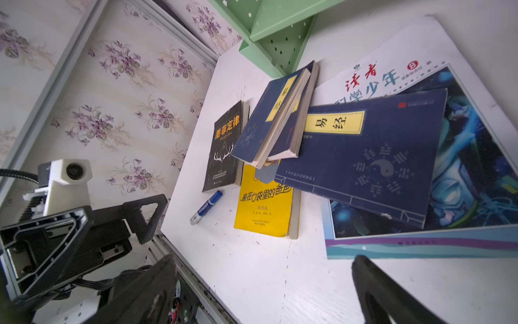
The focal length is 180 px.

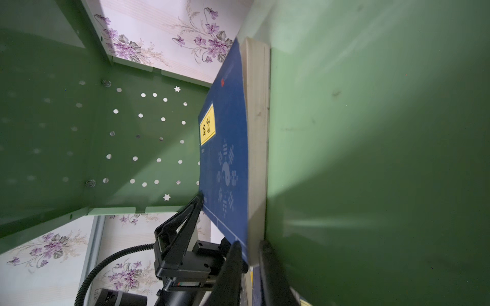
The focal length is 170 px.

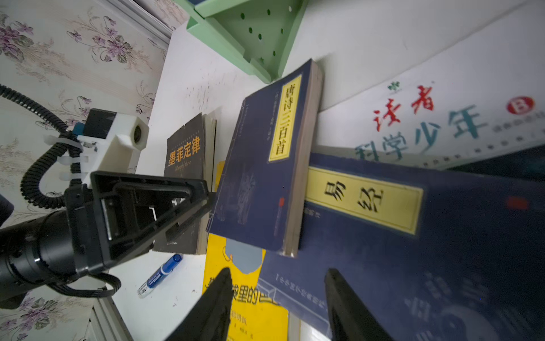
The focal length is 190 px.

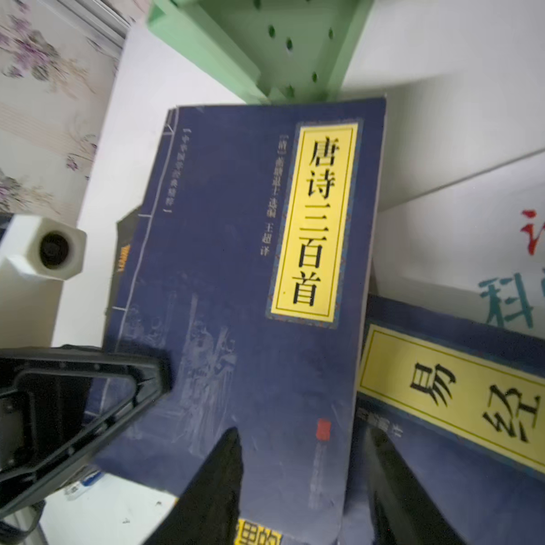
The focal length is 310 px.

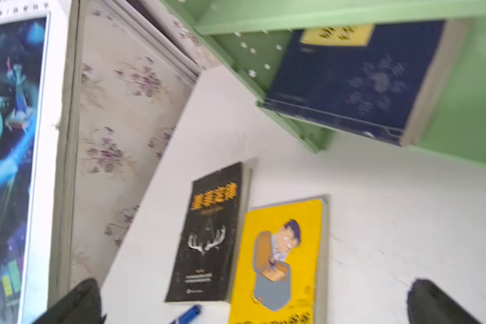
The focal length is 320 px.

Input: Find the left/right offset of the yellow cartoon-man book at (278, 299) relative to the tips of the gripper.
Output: 3.7 cm right
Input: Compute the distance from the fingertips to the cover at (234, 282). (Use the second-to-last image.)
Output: about 8.0 cm
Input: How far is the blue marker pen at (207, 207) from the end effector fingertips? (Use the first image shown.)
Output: about 38.9 cm
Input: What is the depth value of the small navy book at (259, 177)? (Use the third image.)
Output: about 20.3 cm
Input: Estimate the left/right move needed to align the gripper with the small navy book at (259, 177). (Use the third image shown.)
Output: 1.5 cm left
